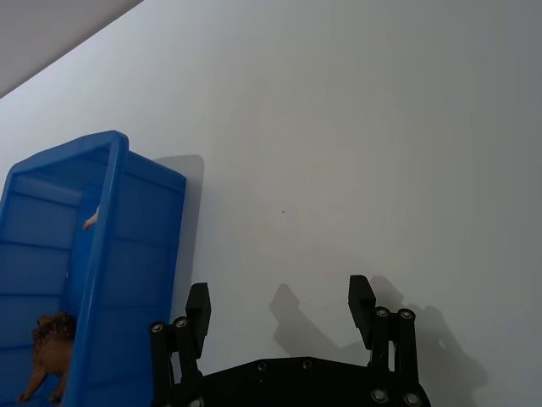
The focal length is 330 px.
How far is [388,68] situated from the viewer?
0.224 metres

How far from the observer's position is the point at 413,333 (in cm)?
13.2

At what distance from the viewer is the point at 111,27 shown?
44.4 centimetres

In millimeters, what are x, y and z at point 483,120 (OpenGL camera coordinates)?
(120, 46, -184)

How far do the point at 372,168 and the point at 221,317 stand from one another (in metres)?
0.151

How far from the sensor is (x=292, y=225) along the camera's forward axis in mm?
235

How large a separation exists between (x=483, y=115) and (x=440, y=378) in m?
0.143

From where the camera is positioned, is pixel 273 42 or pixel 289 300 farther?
pixel 273 42

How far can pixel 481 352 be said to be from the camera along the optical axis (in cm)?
16.3

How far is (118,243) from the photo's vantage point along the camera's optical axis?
229mm

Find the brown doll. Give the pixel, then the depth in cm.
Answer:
(48,352), 29.2 cm

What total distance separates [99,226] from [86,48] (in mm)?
362

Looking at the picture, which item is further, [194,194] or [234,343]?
[194,194]

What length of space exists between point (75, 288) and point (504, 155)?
0.384 m

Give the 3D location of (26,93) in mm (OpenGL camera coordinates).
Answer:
(-398, 182, -544)

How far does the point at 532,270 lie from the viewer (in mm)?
157

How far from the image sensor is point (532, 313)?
0.154m

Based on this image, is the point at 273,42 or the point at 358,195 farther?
the point at 273,42
